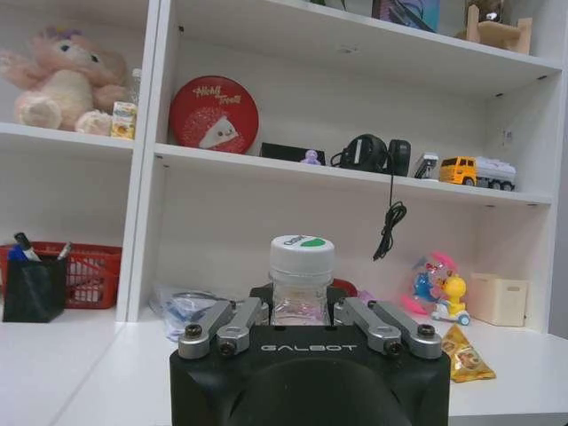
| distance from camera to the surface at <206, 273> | 0.90 m. |
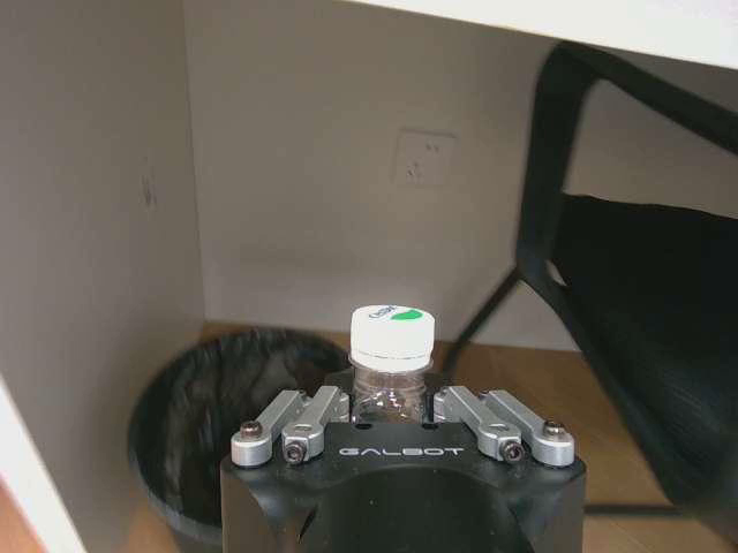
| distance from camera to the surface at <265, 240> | 0.81 m. |
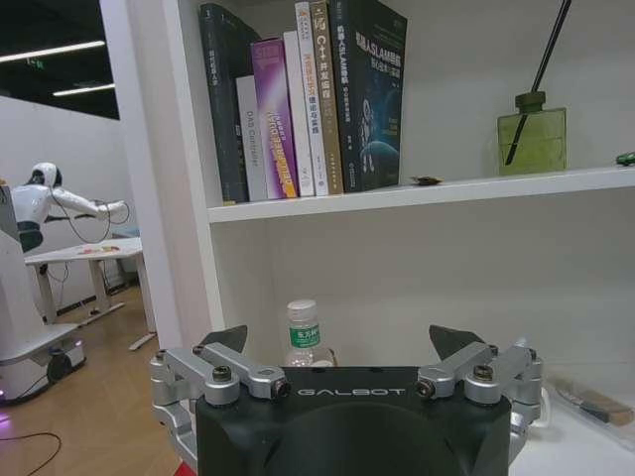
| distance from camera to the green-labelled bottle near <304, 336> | 0.51 m. |
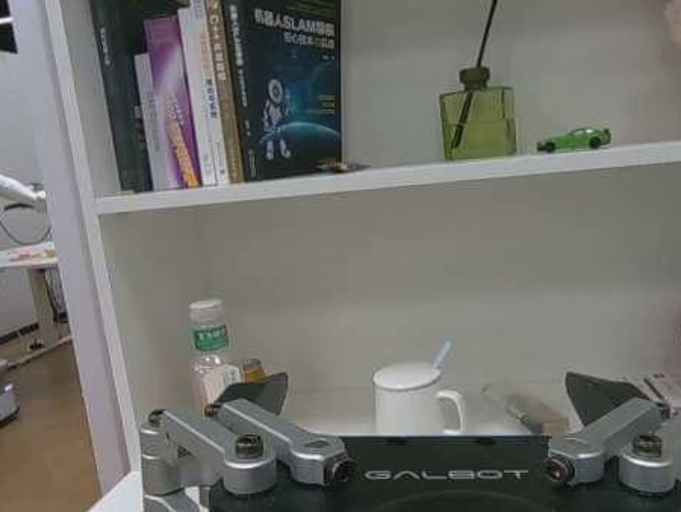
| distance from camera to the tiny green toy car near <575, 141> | 0.26 m. |
